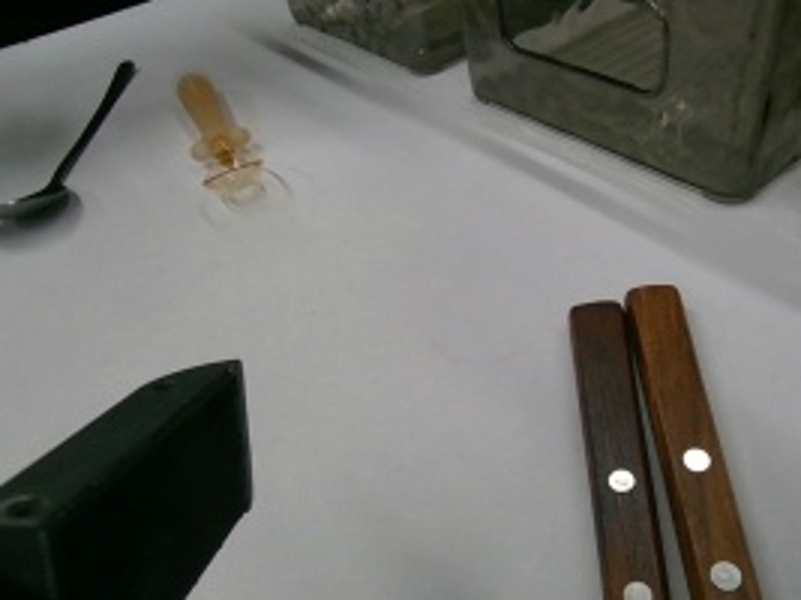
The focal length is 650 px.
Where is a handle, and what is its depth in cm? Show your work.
Position in the image: (628, 550)
Opposite edges: (593, 486), (650, 478)
Apparent size = √((650 - 593)² + (486 - 478)²) = 58 px
Real size ≈ 1.3 cm
Depth = focal length × real size / apparent size = 650 × 1.3 / 58 = 14.6 cm
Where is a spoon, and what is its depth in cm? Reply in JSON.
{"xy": [46, 202], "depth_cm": 28.3}
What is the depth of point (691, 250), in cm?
21.3
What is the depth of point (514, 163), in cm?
26.4
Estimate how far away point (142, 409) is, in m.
0.077
